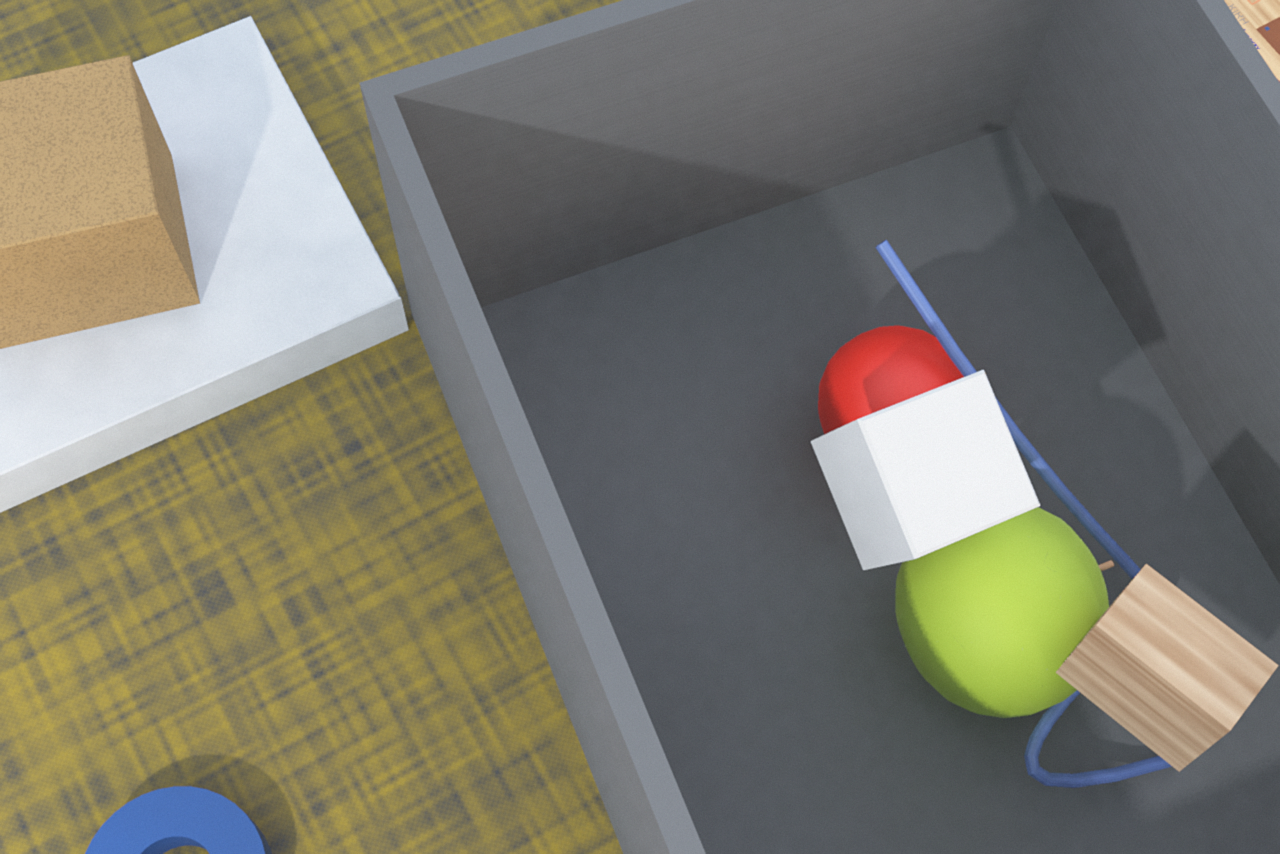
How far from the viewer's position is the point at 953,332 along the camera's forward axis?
2.389ft

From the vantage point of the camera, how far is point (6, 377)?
68.1 cm

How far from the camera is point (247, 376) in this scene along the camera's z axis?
0.693 m

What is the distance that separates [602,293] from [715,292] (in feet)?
0.164

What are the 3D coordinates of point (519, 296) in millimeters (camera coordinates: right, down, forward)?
(-53, -58, 732)

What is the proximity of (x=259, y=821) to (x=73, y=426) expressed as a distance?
0.176 m

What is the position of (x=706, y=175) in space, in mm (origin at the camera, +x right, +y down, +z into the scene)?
(28, -107, 704)

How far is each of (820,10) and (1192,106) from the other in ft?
0.472

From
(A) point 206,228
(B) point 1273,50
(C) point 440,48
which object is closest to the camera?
(A) point 206,228

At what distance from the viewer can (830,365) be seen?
671 mm

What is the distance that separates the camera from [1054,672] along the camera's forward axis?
0.597m

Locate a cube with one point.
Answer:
(925, 472)

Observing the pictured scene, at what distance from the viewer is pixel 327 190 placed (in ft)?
2.362

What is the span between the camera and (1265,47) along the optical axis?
1623mm

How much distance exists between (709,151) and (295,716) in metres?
0.284

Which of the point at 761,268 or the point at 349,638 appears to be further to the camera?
the point at 761,268

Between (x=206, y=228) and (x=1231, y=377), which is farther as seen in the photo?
(x=206, y=228)

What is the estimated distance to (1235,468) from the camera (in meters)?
0.684
